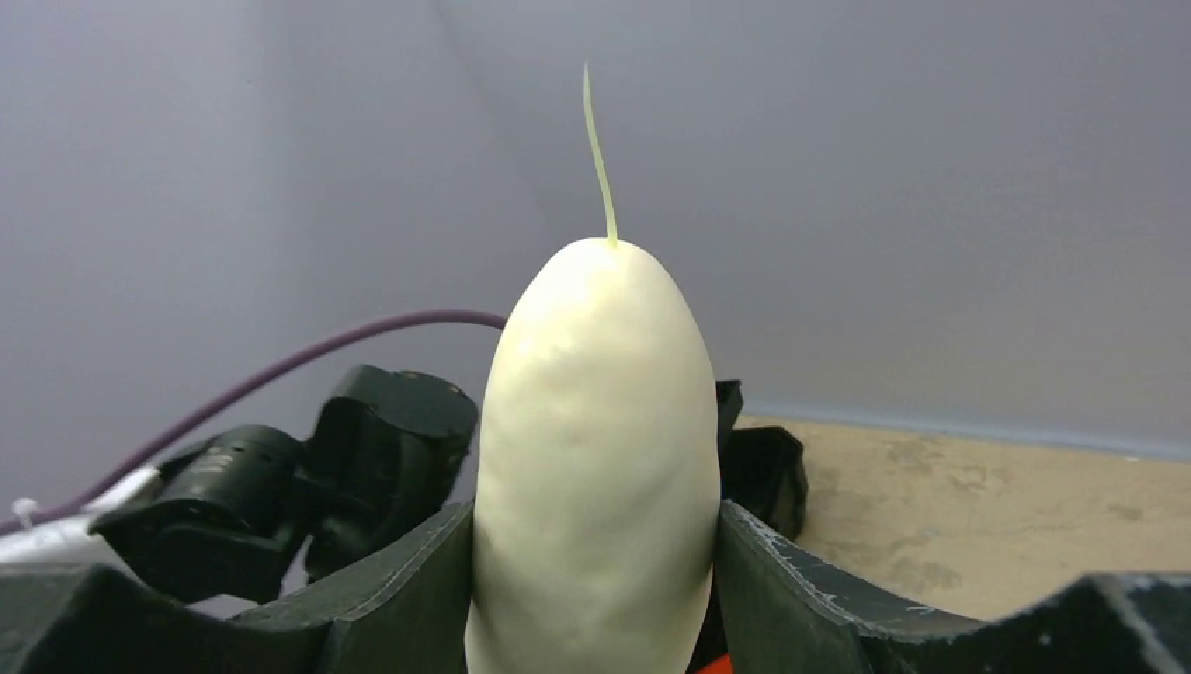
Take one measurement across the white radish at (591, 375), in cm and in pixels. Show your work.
Physical span ≈ 4.7 cm
Edge pixels: (492, 368), (713, 384)
Span in the image = √((713 − 492)² + (384 − 368)²) = 222 px
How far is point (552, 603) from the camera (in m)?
0.117
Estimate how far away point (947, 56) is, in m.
0.499
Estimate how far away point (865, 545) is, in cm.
61.5
